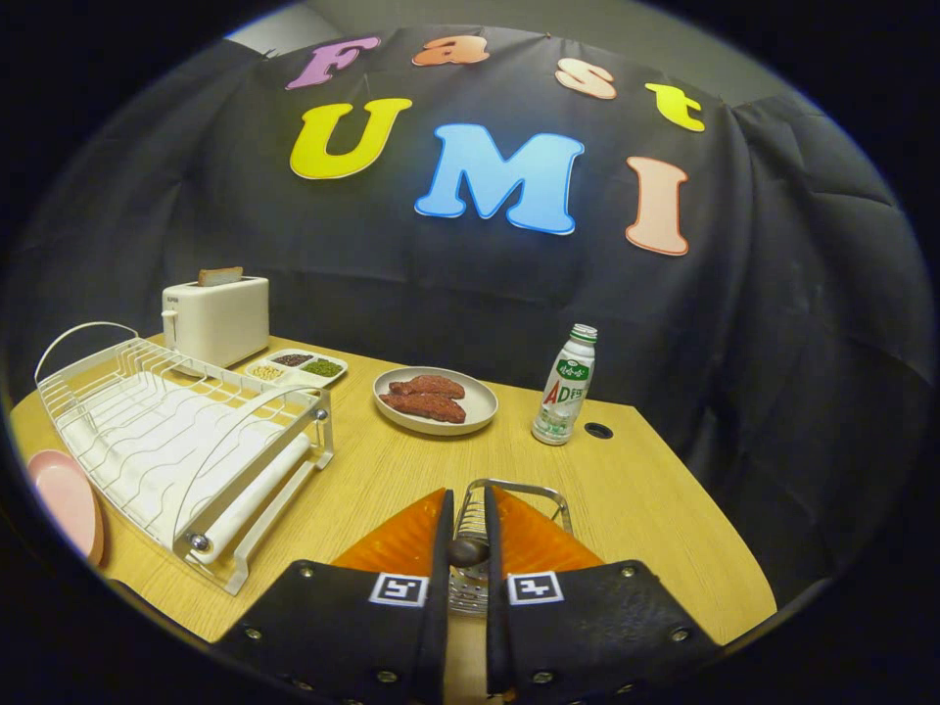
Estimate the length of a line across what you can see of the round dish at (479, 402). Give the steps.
Real size: about 20.6 cm
Opposite edges: (373, 388), (494, 413)
Apparent size = sqrt((494 - 373)^2 + (413 - 388)^2) = 124 px
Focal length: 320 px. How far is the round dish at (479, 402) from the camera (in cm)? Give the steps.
Depth = focal length * real size / apparent size = 320 * 20.6 / 124 = 53.2 cm
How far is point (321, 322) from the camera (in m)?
0.70
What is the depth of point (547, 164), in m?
0.57
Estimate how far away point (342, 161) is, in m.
0.58
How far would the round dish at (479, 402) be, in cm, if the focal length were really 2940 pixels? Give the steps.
Depth = focal length * real size / apparent size = 2940 * 20.6 / 124 = 488.4 cm
